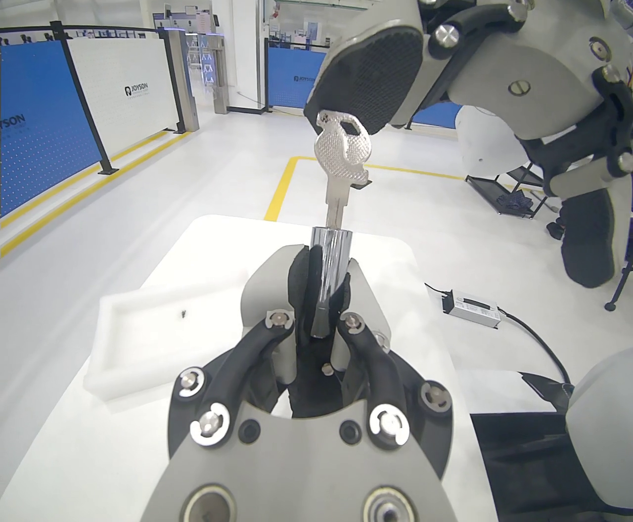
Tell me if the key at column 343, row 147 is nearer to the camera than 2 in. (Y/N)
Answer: N
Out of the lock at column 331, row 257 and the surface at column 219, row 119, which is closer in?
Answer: the lock at column 331, row 257
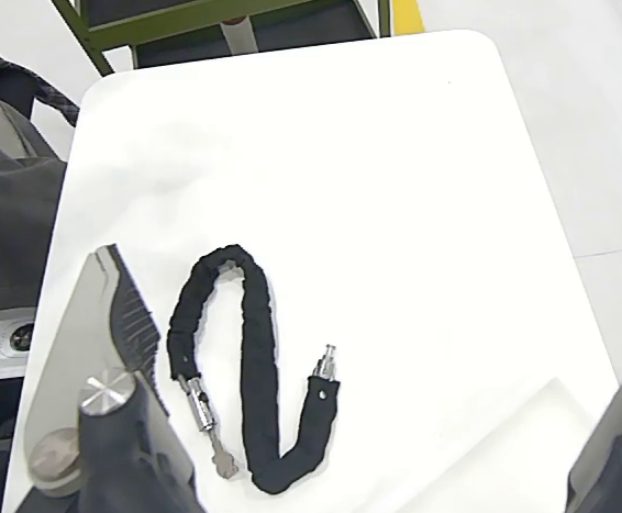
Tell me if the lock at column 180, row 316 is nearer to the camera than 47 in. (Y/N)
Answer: Y
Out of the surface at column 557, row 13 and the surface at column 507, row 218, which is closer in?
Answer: the surface at column 507, row 218
